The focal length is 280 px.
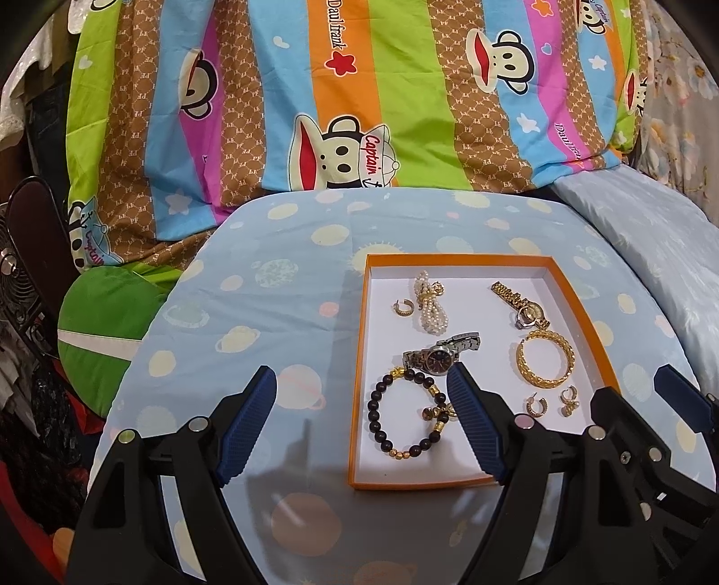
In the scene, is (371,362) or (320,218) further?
(320,218)

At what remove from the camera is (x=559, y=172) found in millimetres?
433

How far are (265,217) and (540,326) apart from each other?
0.402 meters

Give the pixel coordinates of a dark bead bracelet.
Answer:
[396,416]

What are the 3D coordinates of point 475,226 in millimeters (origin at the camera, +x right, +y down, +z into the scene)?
(161, -91, 355)

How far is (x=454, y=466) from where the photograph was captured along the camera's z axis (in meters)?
0.150

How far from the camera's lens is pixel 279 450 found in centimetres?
16.7

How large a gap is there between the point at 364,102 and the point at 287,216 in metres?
0.288

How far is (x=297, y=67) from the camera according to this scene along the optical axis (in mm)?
402

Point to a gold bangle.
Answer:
(546,358)

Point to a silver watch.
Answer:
[443, 353]

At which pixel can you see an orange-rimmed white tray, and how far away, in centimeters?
(357, 383), 18.9 centimeters

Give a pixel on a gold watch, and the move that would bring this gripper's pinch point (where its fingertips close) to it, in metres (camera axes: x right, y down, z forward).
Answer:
(521,304), offset (0.158, -0.023, 0.106)

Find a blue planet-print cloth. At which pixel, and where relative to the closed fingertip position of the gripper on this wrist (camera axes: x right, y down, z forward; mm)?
[270,315], offset (-87, -12, 130)

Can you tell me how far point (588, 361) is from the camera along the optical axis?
0.179 meters

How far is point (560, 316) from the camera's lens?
0.748ft

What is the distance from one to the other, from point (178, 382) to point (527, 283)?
0.369 m

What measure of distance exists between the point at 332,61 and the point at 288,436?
616 mm

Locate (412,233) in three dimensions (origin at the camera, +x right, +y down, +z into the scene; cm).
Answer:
(6.8, -7.5, 34.5)

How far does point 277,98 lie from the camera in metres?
0.431

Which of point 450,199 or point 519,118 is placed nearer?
point 450,199

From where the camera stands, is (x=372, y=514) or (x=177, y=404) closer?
(x=372, y=514)

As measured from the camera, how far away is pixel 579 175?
0.434m
